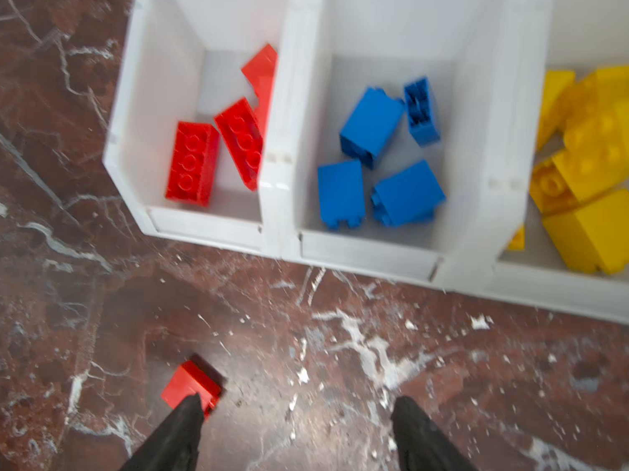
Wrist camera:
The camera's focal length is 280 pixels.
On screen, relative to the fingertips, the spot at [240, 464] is lower.
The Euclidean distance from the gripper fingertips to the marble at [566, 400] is 0.23 m.
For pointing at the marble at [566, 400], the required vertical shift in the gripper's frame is down.
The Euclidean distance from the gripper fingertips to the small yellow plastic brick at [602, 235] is 0.22 m.
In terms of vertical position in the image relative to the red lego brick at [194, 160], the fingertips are further down.
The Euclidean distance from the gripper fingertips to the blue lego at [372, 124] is 0.18 m.
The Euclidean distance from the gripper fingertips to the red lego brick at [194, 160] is 0.21 m.
